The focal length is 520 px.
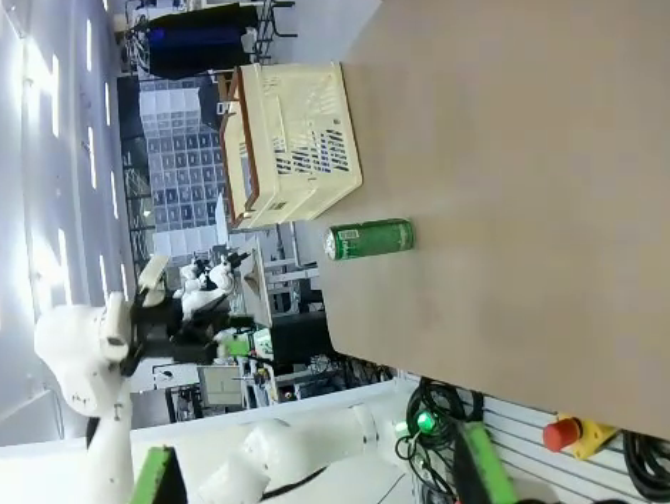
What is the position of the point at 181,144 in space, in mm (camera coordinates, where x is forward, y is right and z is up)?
(5807, -1804, 1277)

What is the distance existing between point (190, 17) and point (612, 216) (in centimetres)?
534.6

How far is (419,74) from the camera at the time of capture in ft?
2.279

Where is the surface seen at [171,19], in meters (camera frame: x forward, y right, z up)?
(4.781, -1.674, 2.430)

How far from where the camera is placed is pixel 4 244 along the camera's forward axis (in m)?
3.254

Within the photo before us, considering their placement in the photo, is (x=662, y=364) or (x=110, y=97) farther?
(x=110, y=97)

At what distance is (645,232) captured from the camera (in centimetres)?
37.7

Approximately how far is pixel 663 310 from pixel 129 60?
6.834 m

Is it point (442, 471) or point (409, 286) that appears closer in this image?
point (409, 286)

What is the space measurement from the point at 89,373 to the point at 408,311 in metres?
0.519

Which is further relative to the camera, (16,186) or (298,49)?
(298,49)

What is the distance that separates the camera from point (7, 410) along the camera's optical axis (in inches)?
114.10

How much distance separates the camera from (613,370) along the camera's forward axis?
0.425m

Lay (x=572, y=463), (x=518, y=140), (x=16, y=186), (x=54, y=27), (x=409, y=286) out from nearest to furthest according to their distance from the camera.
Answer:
(x=518, y=140) → (x=572, y=463) → (x=409, y=286) → (x=16, y=186) → (x=54, y=27)

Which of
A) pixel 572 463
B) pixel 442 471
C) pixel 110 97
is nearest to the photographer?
pixel 572 463

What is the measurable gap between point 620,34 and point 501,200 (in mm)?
249

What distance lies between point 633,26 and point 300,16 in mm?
4399

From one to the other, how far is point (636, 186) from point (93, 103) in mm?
6223

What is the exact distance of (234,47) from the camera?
205.32 inches

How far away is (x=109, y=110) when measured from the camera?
5.995m

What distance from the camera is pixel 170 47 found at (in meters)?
4.914

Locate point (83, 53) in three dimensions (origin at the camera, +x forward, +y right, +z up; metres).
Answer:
(5.162, -2.892, 2.332)

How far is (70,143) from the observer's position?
4.698 m
